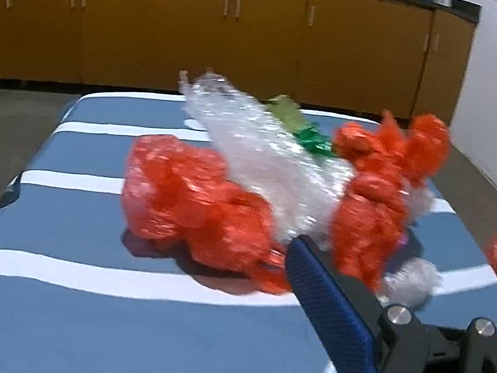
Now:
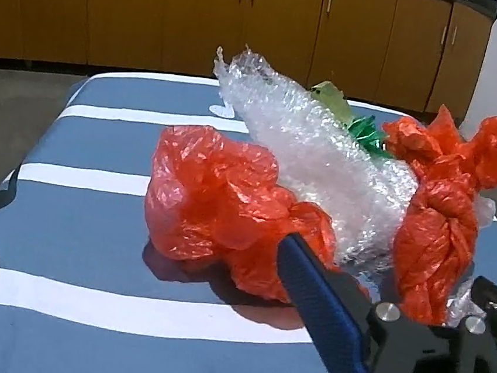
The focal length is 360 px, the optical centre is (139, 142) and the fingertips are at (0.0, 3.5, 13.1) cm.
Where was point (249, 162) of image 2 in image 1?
[203, 162]
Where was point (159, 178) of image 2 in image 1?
[132, 175]
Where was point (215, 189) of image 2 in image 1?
[175, 183]
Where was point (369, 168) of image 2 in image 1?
[310, 165]
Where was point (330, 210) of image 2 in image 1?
[272, 200]
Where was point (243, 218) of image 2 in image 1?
[194, 203]
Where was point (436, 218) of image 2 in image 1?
[364, 203]
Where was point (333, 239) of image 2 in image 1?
[273, 222]
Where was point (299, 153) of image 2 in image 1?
[249, 155]
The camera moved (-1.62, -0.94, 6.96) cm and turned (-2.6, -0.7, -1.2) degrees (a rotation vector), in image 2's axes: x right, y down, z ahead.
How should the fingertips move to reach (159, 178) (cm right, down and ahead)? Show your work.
In image 1: (132, 175)
Lens distortion: small
Corrected for the turn = (132, 175) rotated by (2.6, 0.7, 1.2) degrees = (136, 158)
Disparity in x = 136 − 159 = -23 px
Pixels from centre = 136 − 139 = -3 px
Depth = (focal length × move right − pixels from centre × move ahead) / disparity = (360 × (-1.62) − (-3) × 6.96) / (-23) = (-583.2 − (-20.88)) / (-23) = -562.32 / (-23) = 24.4 cm
Right of the camera = (x − centre x) × depth / focal length = (159 − 139) × 24.4 / 360 = 1.4 cm
Down from the camera = (y − centre y) × depth / focal length = (178 − 142) × 24.4 / 360 = 2.4 cm
Offset = (right, down, depth) − fingertips = (1.4, 2.4, 24.4) − (0.0, 3.5, 13.1) = (1.4, -1.1, 11.3) cm
Would the fingertips close on that exact spot? no
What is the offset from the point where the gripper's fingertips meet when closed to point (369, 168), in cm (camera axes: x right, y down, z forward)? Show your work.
In image 1: (310, 165)
Lens distortion: too large to triangulate
Depth by eye ≈ 24.4 cm
Right of the camera ≈ 18.3 cm
Down from the camera ≈ 2.1 cm
Offset = (right, down, depth) − fingertips = (18.3, 2.1, 24.4) − (0.0, 3.5, 13.1) = (18.3, -1.4, 11.3) cm
Would the fingertips close on that exact spot? no
